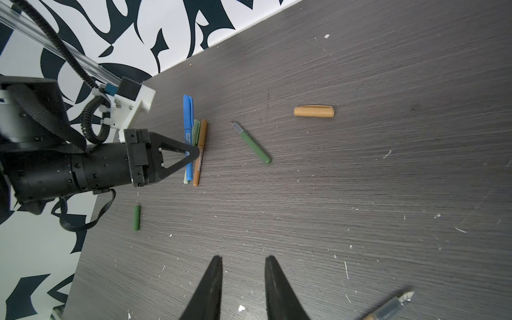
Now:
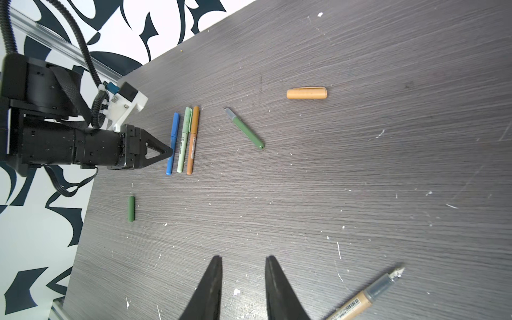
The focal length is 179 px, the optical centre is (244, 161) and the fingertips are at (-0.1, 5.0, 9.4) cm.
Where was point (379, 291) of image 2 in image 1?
[389, 314]
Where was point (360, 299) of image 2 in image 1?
out of view
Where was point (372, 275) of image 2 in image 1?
[380, 297]
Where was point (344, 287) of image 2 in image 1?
[351, 308]
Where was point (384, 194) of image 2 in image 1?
[392, 214]
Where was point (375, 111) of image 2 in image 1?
[381, 131]
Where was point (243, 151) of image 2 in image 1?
[250, 165]
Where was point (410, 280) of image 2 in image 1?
[420, 304]
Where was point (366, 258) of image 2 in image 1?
[374, 279]
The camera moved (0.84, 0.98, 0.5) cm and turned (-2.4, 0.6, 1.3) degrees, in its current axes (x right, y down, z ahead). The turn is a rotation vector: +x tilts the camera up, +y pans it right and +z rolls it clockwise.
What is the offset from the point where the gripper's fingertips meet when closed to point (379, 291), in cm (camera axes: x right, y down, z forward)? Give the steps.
In image 1: (389, 314)
Lens distortion: small
Without the rotation = (389, 314) rotated by (2.4, -0.6, -1.3) degrees = (384, 297)
Disparity in y = 297 − 291 = 6 px, too small to triangulate
Depth ≈ 17.8 cm
Right of the camera ≈ 13.5 cm
Down from the camera ≈ 12.0 cm
Offset = (right, down, depth) − fingertips = (13.5, 12.0, 17.8) − (-0.1, 5.0, 9.4) = (13.6, 7.0, 8.4) cm
Between the fingers? no
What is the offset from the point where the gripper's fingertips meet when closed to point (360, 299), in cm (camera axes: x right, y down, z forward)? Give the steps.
In image 1: out of view, so can't triangulate
Depth ≈ 18.4 cm
Right of the camera ≈ 12.0 cm
Down from the camera ≈ 13.3 cm
Offset = (right, down, depth) − fingertips = (12.0, 13.3, 18.4) − (-0.1, 5.0, 9.4) = (12.1, 8.3, 9.0) cm
Between the fingers? no
